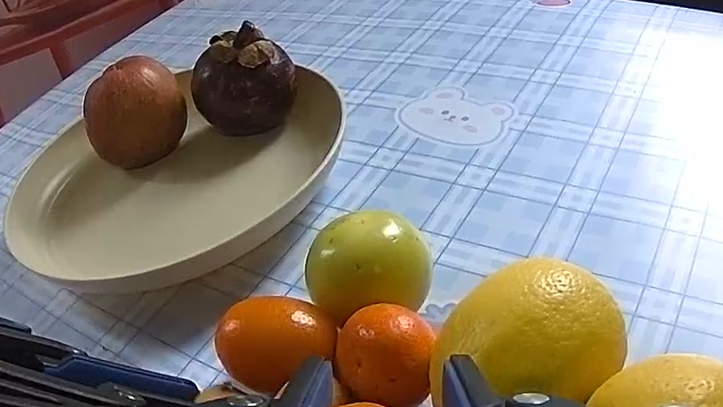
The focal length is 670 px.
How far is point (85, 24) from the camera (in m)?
0.87
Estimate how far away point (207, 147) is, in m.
0.38
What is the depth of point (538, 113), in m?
0.35
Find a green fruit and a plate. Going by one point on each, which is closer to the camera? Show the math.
Green fruit: pixel (369, 256), depth ~ 23.4 cm
Plate: pixel (83, 224), depth ~ 33.8 cm
Compare the depths: 23.4 < 33.8
Answer: green fruit
